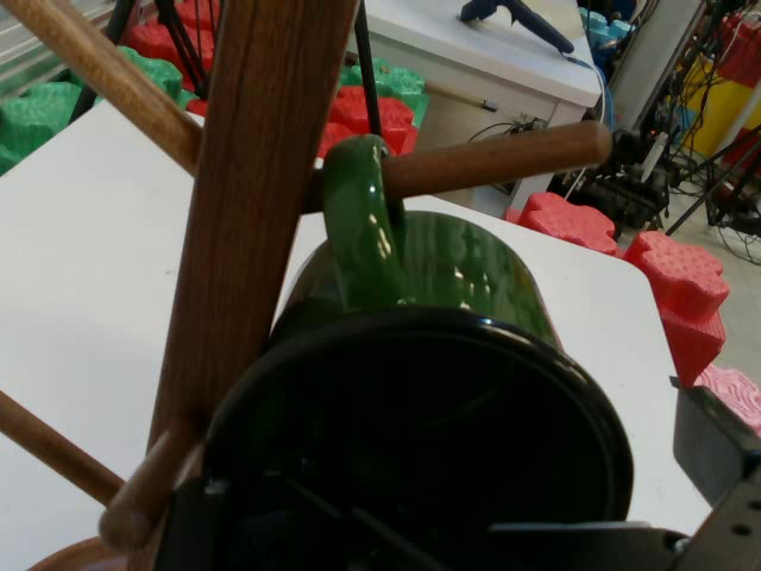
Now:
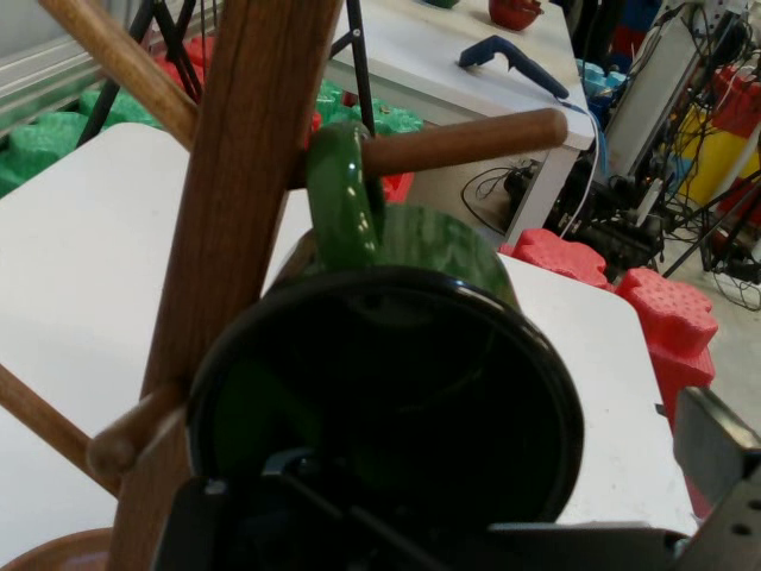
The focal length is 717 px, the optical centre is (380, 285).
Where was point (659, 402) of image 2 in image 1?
[673, 374]
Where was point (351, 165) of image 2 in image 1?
[371, 188]
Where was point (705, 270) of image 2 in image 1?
[710, 224]
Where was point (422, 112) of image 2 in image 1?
[423, 71]
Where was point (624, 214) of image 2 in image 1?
[629, 169]
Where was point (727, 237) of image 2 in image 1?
[732, 190]
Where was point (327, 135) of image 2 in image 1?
[344, 154]
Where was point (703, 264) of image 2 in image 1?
[708, 218]
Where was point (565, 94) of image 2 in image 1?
[570, 49]
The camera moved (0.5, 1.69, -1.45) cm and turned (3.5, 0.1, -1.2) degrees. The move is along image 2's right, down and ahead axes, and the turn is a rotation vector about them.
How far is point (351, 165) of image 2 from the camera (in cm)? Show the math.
Same point in image 1: (371, 188)
Lens distortion: small
Corrected for the turn = (371, 188) rotated by (-3.5, -0.1, 1.2) degrees = (371, 232)
Shift in y = 232 - 165 = 67 px
Pixels from centre = 232 - 285 = -53 px
Depth = (focal length * move down - pixels from centre * move ahead) / shift = (717 * 1.69 - (-53) * (-1.45)) / 67 = (1211.73 - 76.85) / 67 = 1134.88 / 67 = 16.9 cm
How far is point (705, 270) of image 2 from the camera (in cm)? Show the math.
Same point in image 1: (710, 224)
Lens distortion: small
Corrected for the turn = (710, 224) rotated by (-3.5, -0.1, 1.2) degrees = (708, 275)
Shift in y = 275 - 270 = 5 px, too small to triangulate
Depth ≈ 240.3 cm
